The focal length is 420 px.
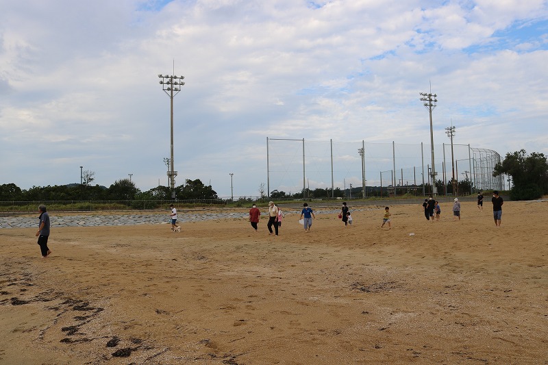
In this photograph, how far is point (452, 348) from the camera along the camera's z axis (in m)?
4.86

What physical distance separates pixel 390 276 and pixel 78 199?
182 feet

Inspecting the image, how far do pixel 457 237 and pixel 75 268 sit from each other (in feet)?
40.4

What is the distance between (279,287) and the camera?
8391 millimetres

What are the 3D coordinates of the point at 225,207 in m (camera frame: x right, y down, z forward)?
(-5.62, 2.91, 48.66)

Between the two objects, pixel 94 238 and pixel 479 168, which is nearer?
pixel 94 238

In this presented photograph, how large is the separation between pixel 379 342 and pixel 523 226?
51.3ft

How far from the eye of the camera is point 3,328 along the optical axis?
6242 millimetres

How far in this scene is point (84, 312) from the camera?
676 centimetres

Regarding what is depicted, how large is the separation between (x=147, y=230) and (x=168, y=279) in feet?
59.5

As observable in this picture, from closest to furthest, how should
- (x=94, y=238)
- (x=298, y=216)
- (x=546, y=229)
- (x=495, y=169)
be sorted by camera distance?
(x=546, y=229), (x=94, y=238), (x=298, y=216), (x=495, y=169)

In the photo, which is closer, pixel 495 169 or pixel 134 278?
pixel 134 278

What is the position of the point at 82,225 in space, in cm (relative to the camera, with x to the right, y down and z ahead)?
(-1474, 332, 3262)

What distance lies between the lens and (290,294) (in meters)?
7.78

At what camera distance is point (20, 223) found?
108 feet

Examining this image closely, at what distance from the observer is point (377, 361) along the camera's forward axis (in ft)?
14.9

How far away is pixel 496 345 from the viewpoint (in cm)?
492

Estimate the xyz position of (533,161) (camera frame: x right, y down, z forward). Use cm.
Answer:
(3254, -258, 5319)

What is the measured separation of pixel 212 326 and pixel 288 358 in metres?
1.52

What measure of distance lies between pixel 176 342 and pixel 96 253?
10.9 m

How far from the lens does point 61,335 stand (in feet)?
18.9

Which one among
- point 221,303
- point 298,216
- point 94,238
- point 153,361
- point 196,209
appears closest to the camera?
point 153,361

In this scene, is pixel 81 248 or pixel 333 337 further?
pixel 81 248
